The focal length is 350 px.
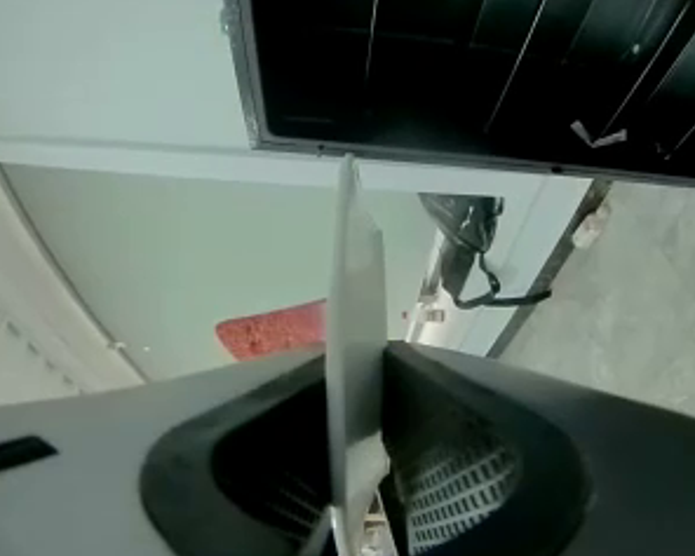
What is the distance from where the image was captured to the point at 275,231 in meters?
1.437

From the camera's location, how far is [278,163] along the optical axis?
1.026 metres

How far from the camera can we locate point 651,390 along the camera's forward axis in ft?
3.037

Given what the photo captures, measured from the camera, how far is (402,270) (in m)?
1.732

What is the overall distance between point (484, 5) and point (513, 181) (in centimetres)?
64.7

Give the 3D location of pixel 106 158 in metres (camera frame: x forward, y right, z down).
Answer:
(1.030, -0.813, -0.350)

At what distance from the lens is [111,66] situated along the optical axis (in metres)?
0.758

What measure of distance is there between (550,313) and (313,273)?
1.111 m

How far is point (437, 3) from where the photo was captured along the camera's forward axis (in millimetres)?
523

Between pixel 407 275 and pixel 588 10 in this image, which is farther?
pixel 407 275

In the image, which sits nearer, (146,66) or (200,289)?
(146,66)

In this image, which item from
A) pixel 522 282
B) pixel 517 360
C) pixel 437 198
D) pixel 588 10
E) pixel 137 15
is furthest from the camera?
pixel 517 360

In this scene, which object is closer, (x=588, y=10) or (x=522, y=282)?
(x=588, y=10)

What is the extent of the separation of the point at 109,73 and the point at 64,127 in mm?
326

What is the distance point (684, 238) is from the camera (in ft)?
2.555

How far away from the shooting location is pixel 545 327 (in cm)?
156.6

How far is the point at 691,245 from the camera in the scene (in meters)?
0.753

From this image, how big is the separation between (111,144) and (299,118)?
839 mm

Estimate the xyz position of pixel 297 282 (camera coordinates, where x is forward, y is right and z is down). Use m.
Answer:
(1.734, -0.241, 0.026)

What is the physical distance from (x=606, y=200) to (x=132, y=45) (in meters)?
1.609

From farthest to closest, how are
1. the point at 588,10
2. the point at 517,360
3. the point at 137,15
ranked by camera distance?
the point at 517,360
the point at 137,15
the point at 588,10

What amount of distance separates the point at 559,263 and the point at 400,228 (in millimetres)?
719

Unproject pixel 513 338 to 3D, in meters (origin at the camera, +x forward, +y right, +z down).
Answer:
(1.904, 0.901, 0.371)
